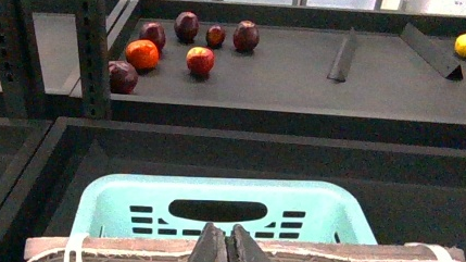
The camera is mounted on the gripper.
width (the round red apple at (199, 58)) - 7 cm.
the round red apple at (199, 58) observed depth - 116 cm.
